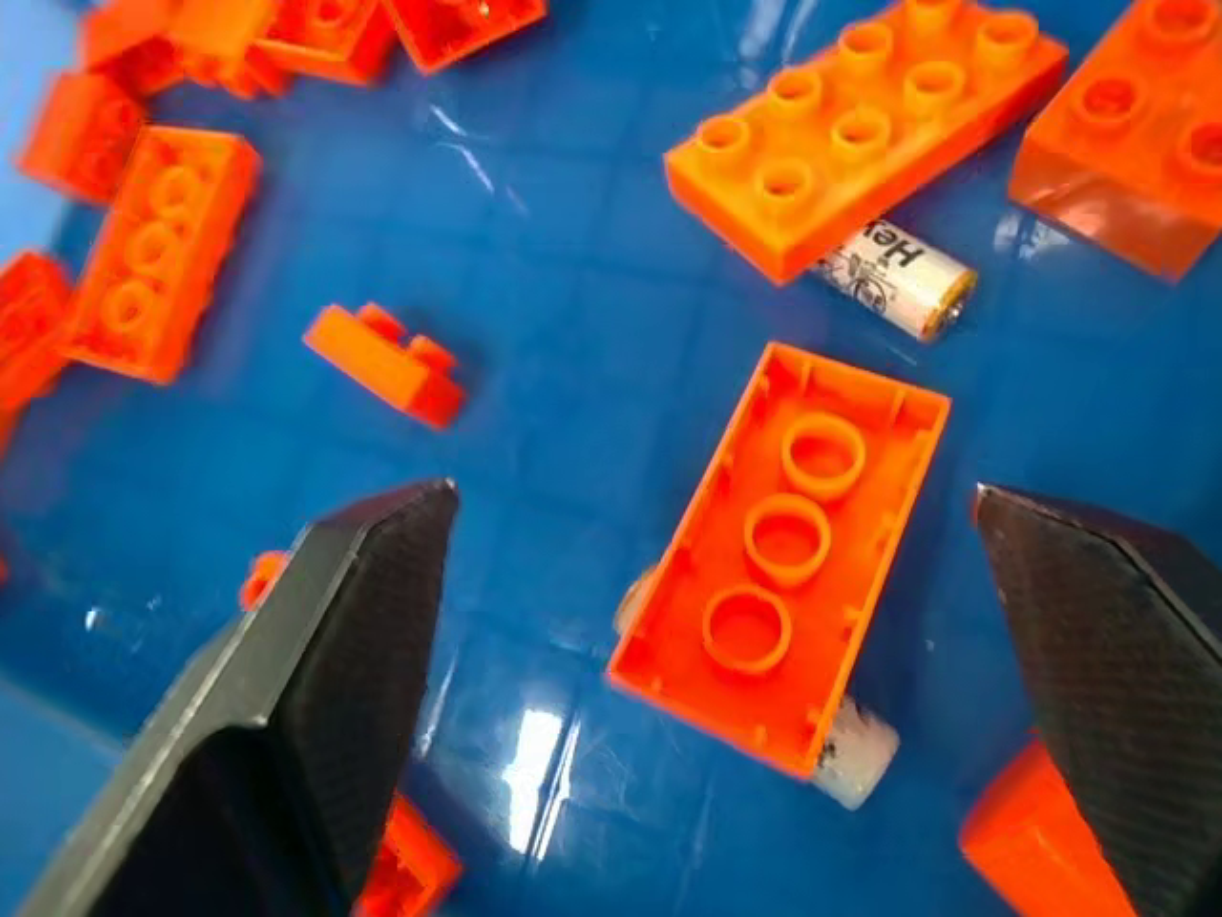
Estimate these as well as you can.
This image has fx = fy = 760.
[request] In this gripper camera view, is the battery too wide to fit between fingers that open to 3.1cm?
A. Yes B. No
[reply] B
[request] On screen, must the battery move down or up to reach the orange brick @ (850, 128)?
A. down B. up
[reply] B
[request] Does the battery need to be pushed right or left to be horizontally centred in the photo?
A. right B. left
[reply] B
